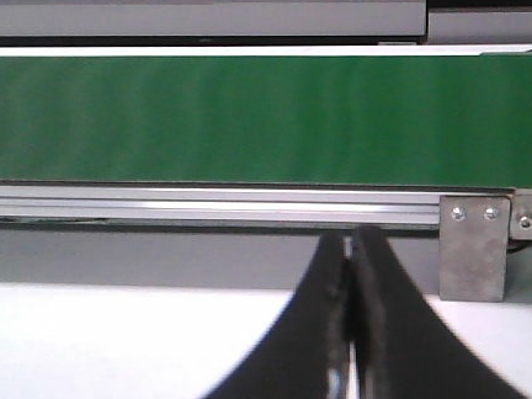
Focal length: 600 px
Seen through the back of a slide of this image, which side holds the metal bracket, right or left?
Left
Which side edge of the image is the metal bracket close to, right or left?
Right
